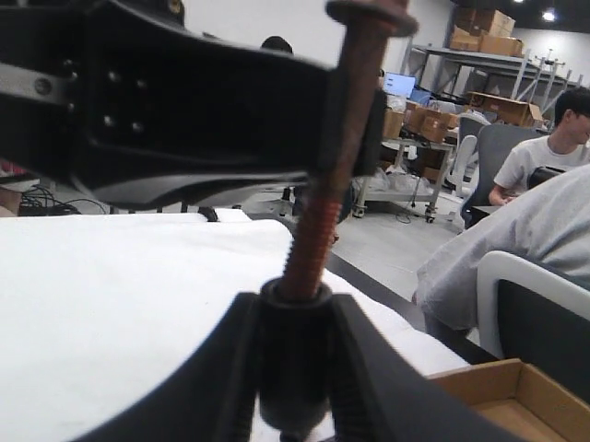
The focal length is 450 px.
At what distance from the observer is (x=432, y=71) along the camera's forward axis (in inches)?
236.99

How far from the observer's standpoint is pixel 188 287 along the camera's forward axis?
1.779 ft

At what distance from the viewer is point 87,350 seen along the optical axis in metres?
0.401

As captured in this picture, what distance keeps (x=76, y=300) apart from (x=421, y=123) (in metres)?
3.790

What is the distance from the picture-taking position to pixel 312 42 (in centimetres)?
519.7

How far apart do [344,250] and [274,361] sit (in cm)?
291.9

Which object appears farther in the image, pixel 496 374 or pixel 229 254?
pixel 229 254

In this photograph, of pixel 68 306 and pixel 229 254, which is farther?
pixel 229 254

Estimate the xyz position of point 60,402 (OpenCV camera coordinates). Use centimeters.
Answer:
(-17.5, 15.1, 33.9)

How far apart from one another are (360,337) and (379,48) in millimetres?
60

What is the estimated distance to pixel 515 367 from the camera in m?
0.465

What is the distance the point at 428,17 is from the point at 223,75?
657.0 centimetres

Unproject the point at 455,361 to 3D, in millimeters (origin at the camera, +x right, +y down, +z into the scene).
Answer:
(182, 182, 515)

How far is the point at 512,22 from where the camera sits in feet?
18.634

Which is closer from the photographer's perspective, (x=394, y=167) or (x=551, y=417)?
(x=551, y=417)

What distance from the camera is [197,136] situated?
11.7cm

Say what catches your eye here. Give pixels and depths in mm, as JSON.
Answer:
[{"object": "bolt", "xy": [324, 198], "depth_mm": 104}, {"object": "dark sleeve", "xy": [293, 391], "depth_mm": 108}]

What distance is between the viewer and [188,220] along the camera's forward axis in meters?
0.753
